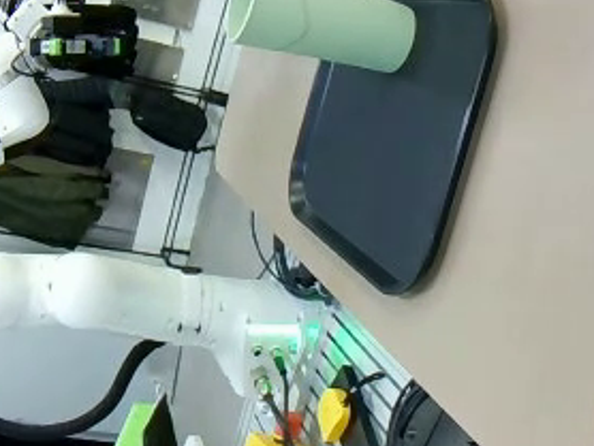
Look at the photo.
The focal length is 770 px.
<question>Verify: the spot at pixel (120, 99) has smaller depth from the camera than the spot at pixel (486, 178).</question>
<answer>No.</answer>
<question>Is it the spot at pixel (319, 28) or the spot at pixel (52, 18) that's farther from the camera?</question>
<answer>The spot at pixel (52, 18).</answer>
<question>What's the z-distance of the spot at pixel (383, 146) from the camera?</question>
<answer>Approximately 27.9 inches.</answer>
<question>I'd like to know the distance between the spot at pixel (486, 178) and the spot at pixel (383, 146).</question>
<answer>Approximately 6.7 inches.</answer>
<question>Which is the more faraway one, the spot at pixel (383, 75) or the spot at pixel (163, 331)?</question>
<answer>The spot at pixel (163, 331).</answer>
